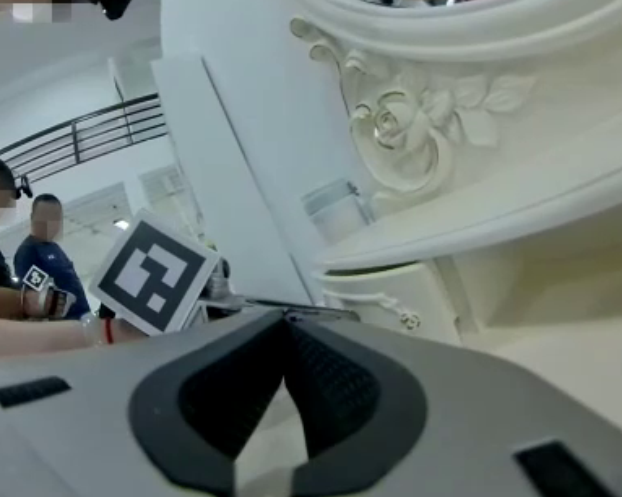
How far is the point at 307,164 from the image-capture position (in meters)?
0.567

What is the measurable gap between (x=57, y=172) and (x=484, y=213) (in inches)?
162.06

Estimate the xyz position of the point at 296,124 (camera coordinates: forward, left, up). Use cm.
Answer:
(52.3, 3.1, 29.0)

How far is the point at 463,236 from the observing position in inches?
4.71

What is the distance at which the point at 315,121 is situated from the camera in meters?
0.455

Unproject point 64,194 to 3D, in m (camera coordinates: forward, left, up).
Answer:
(2.220, 3.191, 0.510)

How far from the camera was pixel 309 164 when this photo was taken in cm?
55.9

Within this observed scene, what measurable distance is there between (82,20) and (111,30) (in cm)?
57.2

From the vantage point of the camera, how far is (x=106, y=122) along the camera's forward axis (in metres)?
2.570

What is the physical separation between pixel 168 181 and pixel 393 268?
12.681ft

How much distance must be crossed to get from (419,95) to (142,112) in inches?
163.92

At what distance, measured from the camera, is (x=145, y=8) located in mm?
2351

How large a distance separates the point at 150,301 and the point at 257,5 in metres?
0.666

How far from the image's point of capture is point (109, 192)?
2.637 meters

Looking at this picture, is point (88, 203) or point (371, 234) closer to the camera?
point (371, 234)

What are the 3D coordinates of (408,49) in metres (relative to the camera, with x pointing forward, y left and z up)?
(0.179, -0.101, 0.183)

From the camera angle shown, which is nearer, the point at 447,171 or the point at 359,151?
the point at 447,171

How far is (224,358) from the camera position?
0.249ft

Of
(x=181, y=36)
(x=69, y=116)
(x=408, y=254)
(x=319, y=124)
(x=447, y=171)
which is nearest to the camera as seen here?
(x=408, y=254)

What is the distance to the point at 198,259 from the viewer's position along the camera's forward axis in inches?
5.66

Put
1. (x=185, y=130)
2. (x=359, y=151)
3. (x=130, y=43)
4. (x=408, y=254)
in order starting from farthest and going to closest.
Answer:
(x=130, y=43)
(x=185, y=130)
(x=359, y=151)
(x=408, y=254)

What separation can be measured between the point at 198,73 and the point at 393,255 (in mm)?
1246

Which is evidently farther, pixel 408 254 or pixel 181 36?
pixel 181 36
